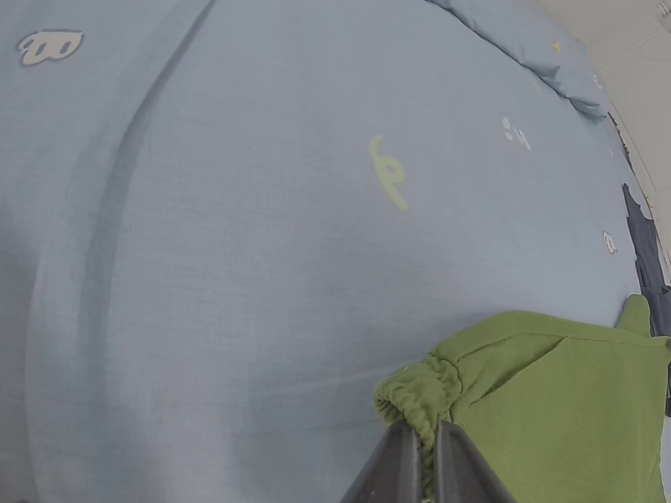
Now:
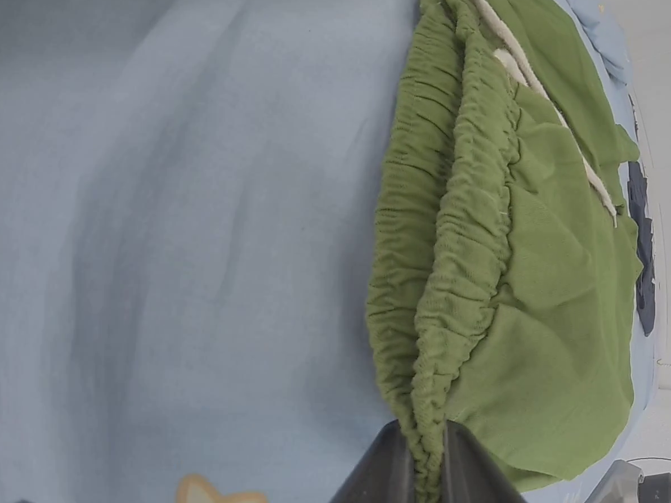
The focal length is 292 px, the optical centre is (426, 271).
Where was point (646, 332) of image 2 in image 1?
out of view
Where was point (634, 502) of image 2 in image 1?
out of view
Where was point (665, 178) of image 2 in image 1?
out of view
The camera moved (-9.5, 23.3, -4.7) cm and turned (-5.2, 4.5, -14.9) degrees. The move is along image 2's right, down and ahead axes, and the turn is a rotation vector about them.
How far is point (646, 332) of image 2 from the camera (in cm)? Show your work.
Same point in image 1: out of view, so can't triangulate
Estimated depth: about 56.9 cm
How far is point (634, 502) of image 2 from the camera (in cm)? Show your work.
Same point in image 1: out of view, so can't triangulate
Estimated depth: about 34.3 cm
